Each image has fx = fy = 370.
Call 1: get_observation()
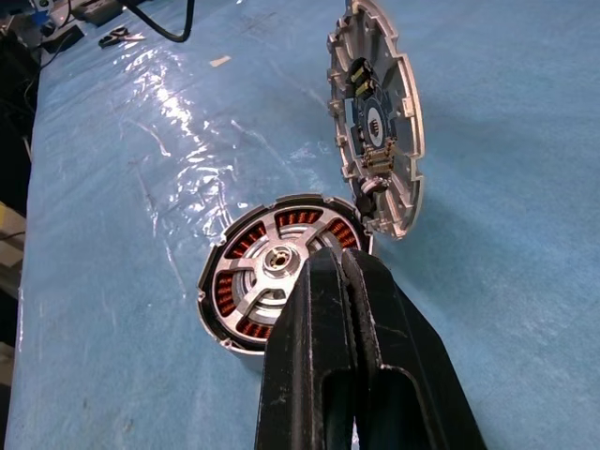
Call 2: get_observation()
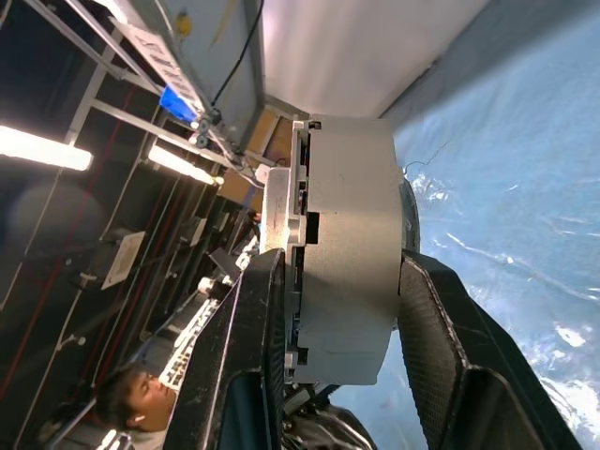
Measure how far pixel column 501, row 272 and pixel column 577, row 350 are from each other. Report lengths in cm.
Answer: Estimated: 9.3 cm.
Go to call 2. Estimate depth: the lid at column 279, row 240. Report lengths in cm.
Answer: I'd say 10.8 cm.
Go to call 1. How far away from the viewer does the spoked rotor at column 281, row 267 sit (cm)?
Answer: That's 18.2 cm.
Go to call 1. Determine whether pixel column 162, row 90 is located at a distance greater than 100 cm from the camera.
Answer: No.
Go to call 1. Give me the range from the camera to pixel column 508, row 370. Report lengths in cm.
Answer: 15.0 cm, roughly.
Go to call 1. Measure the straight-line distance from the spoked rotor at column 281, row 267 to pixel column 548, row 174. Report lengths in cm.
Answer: Estimated: 15.4 cm.
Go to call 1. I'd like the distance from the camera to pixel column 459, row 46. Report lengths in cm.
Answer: Estimated at 30.6 cm.
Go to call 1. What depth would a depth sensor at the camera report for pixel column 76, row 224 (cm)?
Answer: I'd estimate 33.8 cm.
